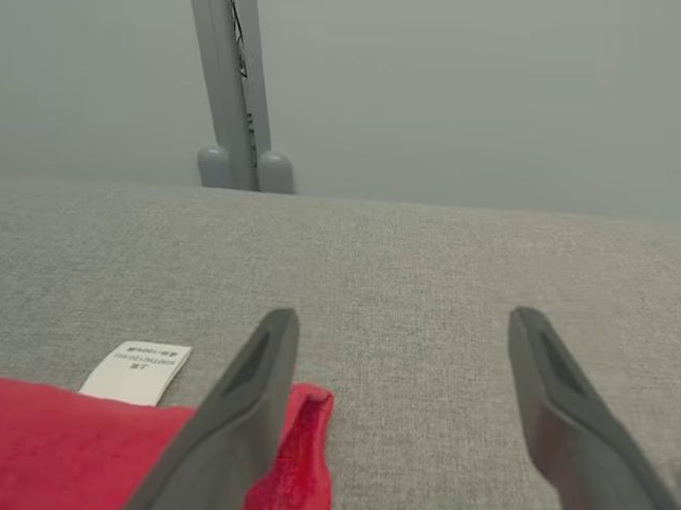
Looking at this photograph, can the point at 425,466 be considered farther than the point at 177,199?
No

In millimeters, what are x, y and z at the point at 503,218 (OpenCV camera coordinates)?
(96, -22, 304)

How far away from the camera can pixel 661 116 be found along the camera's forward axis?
1.738ft

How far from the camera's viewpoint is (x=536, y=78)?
532 mm

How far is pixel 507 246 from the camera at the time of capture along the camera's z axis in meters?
0.270

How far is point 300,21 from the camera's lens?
54.4cm

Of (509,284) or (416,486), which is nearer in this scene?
(416,486)

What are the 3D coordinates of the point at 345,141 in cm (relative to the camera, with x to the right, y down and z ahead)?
(0.5, -13.1, 61.1)

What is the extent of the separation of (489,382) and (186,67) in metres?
0.524

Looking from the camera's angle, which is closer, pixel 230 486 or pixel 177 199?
pixel 230 486

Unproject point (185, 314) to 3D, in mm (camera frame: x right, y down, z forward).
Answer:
(-62, 24, 215)

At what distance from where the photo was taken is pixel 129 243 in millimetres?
259

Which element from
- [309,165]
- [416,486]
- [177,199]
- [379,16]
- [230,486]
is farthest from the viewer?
[309,165]

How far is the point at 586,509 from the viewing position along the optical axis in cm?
6.6

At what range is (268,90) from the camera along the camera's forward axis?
593 mm

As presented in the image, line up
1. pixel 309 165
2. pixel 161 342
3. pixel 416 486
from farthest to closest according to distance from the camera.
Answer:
pixel 309 165, pixel 161 342, pixel 416 486

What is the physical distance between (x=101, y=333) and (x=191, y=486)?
0.503ft

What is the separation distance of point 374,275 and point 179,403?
4.03 inches

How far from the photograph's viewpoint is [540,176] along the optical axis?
0.592 meters

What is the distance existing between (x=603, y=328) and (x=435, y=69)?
0.402m

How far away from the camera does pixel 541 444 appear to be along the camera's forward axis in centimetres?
8.1

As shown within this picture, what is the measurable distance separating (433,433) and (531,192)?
0.495 metres

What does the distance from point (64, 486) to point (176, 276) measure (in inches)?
4.16
